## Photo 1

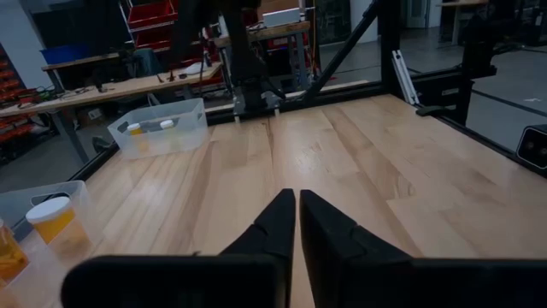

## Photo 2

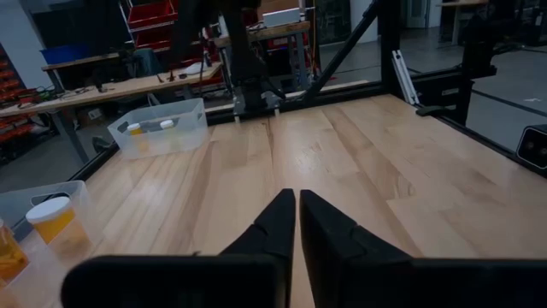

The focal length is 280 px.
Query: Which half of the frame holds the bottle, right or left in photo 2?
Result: Left
